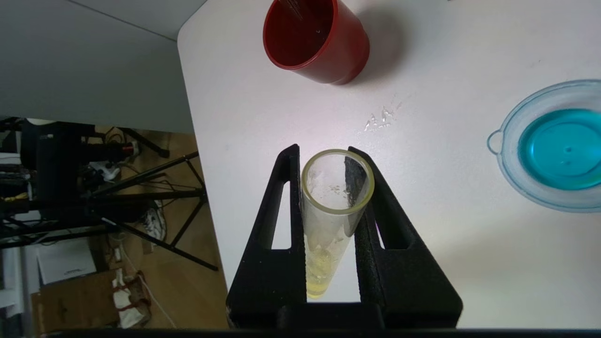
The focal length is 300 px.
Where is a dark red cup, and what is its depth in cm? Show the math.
Position in the image: (305, 35)
Edge pixels: (263, 42), (368, 42)
Size in pixels = 368 − 263 = 105 px
True size ≈ 11.0 cm
Distance from the camera = focal length × true size ÷ size in pixels = 300 × 11.0 ÷ 105 = 31.4 cm
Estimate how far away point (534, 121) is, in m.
0.246
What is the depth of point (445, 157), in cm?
28.6
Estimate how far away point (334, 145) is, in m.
0.355
